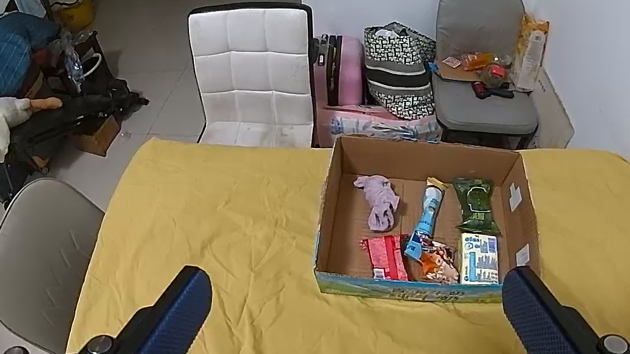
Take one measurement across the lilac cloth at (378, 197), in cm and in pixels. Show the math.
True size ≈ 10.3 cm
Edge pixels: (371, 175), (390, 230)
Size in the image = √((390 - 371)² + (230 - 175)²) = 58 px
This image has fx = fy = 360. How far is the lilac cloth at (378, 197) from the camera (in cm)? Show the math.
Distance from the camera = focal length · true size / size in the image = 360 · 10.3 / 58 = 63.9 cm
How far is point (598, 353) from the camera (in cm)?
6.4
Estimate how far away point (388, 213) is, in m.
0.609
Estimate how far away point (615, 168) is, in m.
0.696
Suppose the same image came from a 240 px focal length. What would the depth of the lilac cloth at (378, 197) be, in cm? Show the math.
Distance from the camera = focal length · true size / size in the image = 240 · 10.3 / 58 = 42.6 cm
